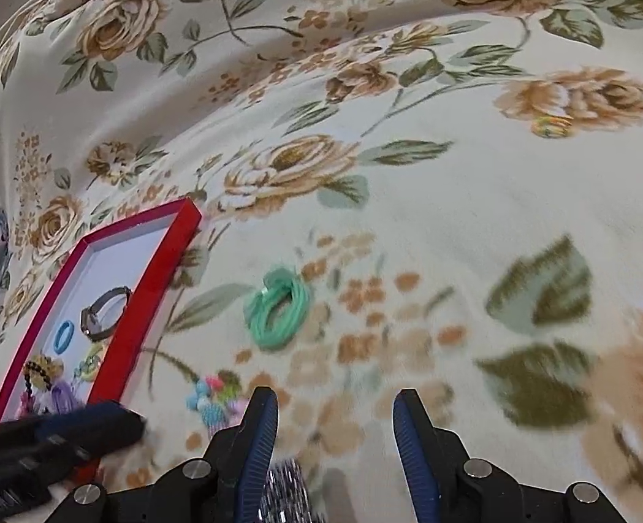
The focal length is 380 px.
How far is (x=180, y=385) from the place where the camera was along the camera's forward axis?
0.23 metres

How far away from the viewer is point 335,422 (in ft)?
0.53

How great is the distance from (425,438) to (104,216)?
607 mm

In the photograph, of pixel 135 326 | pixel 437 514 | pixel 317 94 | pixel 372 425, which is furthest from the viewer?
pixel 317 94

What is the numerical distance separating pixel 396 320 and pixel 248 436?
115mm

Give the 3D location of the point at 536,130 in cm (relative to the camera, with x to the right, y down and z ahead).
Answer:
(15.6, -10.0, 23.5)

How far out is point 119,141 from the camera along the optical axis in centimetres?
55.3

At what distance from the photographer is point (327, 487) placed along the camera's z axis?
14.1cm

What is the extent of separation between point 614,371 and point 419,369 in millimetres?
89

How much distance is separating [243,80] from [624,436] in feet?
1.90

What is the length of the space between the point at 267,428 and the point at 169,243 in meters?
0.27

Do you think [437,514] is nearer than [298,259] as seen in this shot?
Yes

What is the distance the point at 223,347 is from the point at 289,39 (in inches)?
17.10

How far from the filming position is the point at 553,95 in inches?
10.12

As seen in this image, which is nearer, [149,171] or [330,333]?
[330,333]

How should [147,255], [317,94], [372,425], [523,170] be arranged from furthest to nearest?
1. [317,94]
2. [147,255]
3. [523,170]
4. [372,425]

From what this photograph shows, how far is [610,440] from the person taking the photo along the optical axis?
0.321ft

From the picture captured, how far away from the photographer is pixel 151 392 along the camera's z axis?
233 millimetres

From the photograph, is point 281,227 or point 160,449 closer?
point 160,449

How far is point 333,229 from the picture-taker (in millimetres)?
259

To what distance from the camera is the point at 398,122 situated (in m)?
0.32

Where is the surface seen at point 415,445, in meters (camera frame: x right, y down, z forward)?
(0.024, 0.047, 0.087)

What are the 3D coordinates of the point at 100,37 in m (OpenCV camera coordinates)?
(-0.366, -0.385, 0.468)
